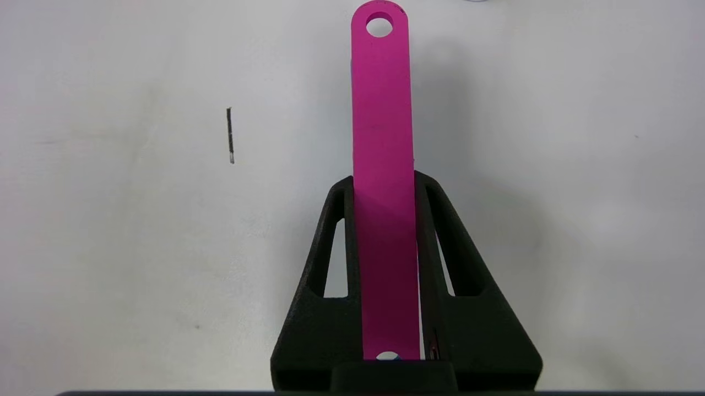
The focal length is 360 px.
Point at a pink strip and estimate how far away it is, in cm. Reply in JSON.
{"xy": [380, 137], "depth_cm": 12.2}
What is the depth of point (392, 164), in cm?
12.1
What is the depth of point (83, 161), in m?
0.16
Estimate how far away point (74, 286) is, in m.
0.15
